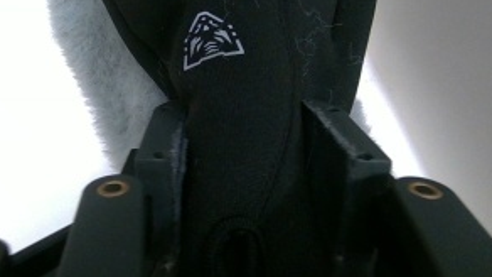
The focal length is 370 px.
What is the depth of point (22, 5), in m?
0.193
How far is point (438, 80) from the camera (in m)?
0.201
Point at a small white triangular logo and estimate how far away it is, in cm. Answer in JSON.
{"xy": [211, 39], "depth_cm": 10.4}
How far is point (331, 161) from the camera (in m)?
0.083
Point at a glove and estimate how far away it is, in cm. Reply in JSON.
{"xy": [236, 5], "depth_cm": 10.9}
